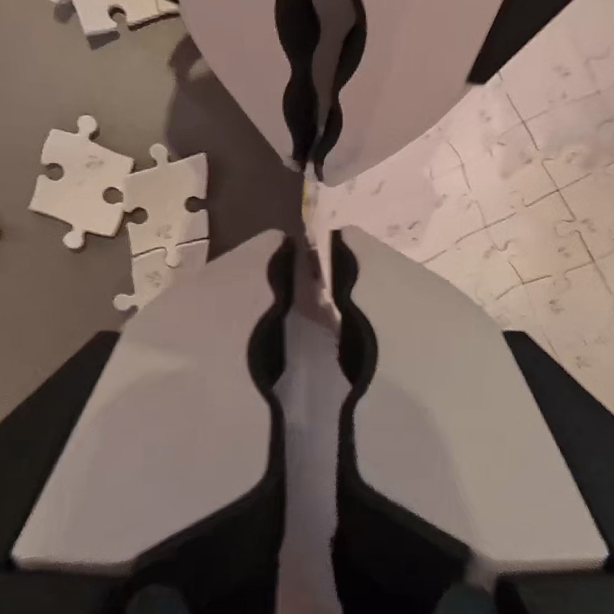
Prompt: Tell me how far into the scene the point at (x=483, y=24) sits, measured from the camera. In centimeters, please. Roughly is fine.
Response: Approximately 10cm.

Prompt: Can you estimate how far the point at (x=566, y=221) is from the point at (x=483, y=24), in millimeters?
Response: Approximately 112mm.

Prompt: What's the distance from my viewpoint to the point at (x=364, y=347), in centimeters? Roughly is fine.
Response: Approximately 10cm.

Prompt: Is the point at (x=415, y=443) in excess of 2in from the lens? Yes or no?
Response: Yes.

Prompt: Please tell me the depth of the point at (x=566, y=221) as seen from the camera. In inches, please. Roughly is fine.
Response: Approximately 8in.

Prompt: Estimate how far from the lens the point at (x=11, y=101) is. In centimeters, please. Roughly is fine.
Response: Approximately 19cm.

